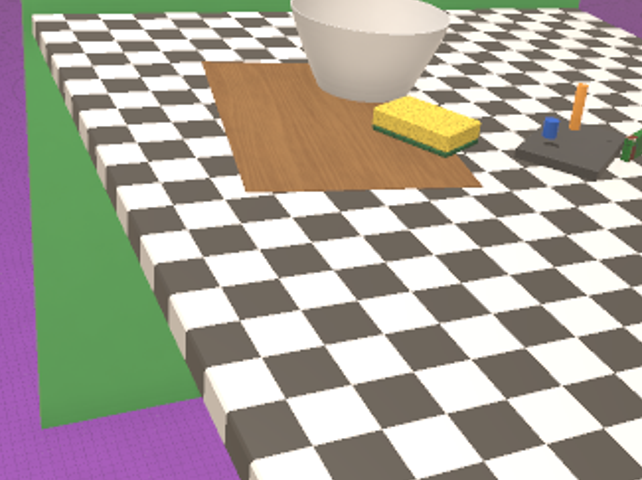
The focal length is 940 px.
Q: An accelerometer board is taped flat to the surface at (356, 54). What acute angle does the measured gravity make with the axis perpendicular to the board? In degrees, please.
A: 69 deg
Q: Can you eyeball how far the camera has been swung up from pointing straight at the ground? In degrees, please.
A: 61 deg
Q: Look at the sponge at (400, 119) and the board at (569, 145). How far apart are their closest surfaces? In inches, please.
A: 2 inches
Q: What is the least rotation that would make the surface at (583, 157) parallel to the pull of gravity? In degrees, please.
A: 89 deg
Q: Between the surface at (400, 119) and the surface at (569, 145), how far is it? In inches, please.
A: 8 inches
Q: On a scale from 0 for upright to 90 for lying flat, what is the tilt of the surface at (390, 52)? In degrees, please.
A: 20 deg
